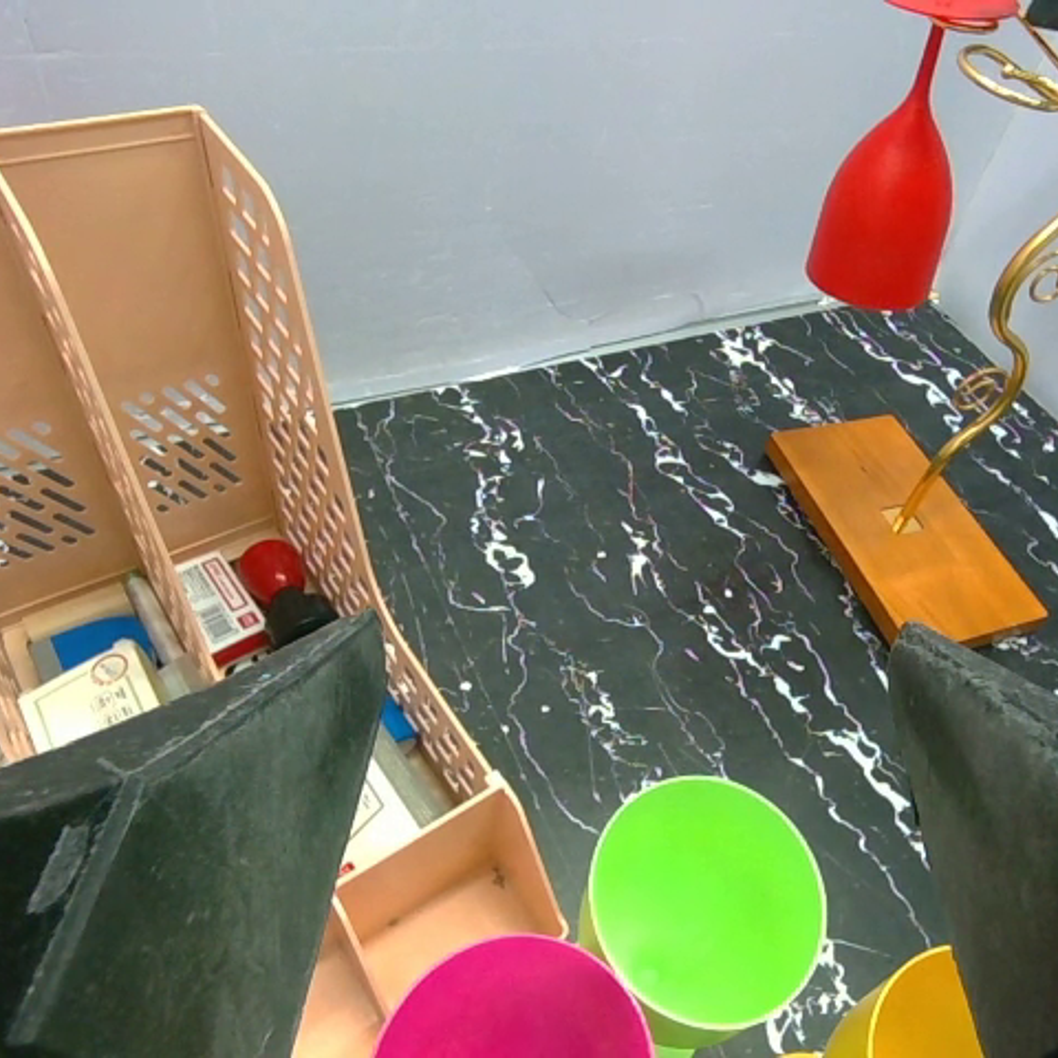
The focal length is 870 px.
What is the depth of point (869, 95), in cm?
73.9
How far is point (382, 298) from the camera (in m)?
0.633
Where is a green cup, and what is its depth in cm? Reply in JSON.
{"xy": [706, 893], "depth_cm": 31.6}
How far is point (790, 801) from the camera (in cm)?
50.0
